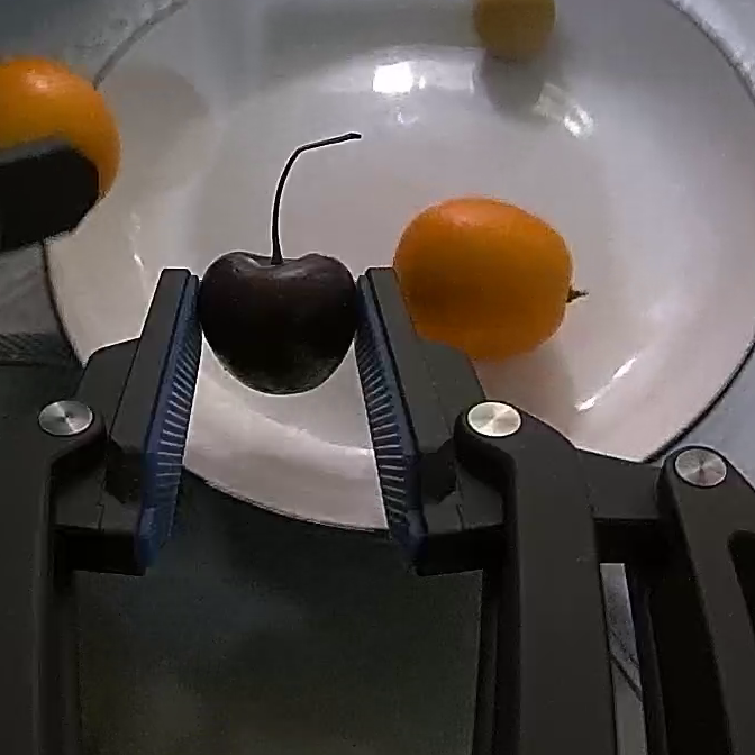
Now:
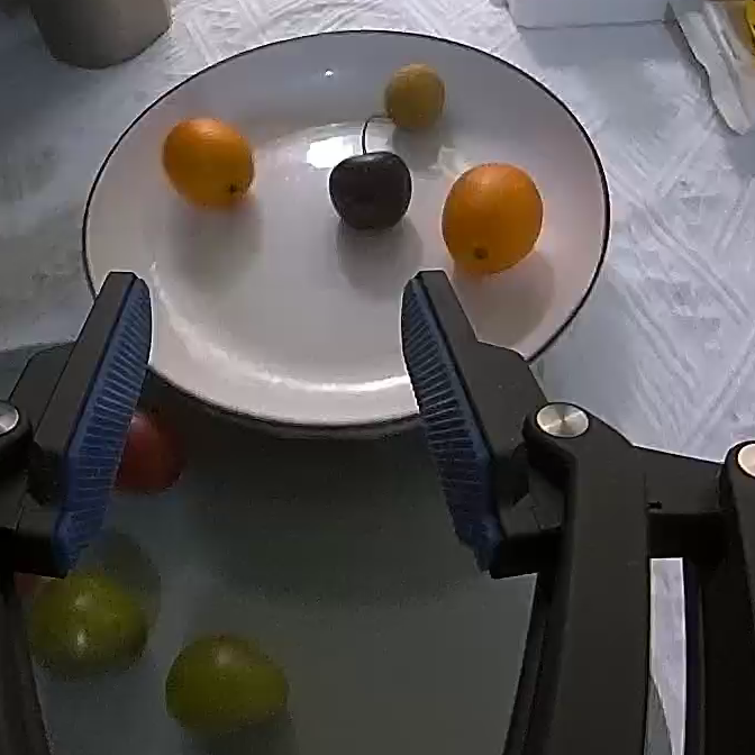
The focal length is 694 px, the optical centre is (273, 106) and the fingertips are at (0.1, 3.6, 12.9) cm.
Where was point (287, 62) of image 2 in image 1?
out of view
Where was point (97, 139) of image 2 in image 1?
[102, 49]
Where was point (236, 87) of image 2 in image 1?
out of view
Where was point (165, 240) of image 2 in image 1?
[191, 180]
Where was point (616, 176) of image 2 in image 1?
out of view
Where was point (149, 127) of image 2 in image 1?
[168, 35]
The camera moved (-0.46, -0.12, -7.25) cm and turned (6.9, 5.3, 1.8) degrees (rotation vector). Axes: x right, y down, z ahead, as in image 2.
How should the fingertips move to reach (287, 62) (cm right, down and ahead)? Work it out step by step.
In image 1: out of view, so can't triangulate
Depth by eye ≈ 29.5 cm
Right of the camera = (x - centre x) × depth / focal length = (287 - 273) × 29.5 / 694 = 0.6 cm
Down from the camera = (y - centre y) × depth / focal length = (62 - 106) × 29.5 / 694 = -1.9 cm
From the fingertips = (right, down, depth) - fingertips = (0.6, -1.9, 29.5) - (0.1, 3.6, 12.9) = (0.5, -5.5, 16.6) cm
Between the fingers? no
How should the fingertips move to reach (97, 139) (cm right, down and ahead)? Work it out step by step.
In image 1: (102, 49)
Lens distortion: small
With the camera's turn undone = (102, 49) rotated by (-6.9, -5.3, -1.8) degrees = (32, 139)
Disparity in x = 32 - 97 = -65 px
Pixels from centre = 32 - 273 = -241 px
Depth = (focal length × move right - pixels from centre × move ahead) / disparity = (694 × (-0.46) - (-241) × (-7.25)) / (-65) = (-319.24 - 1747.25) / (-65) = -2066.49 / (-65) = 31.8 cm
Right of the camera ≈ -8.3 cm
Down from the camera ≈ 1.6 cm
From the fingertips = (right, down, depth) - fingertips = (-8.3, 1.6, 31.8) - (0.1, 3.6, 12.9) = (-8.4, -2.0, 18.9) cm
Between the fingers? no
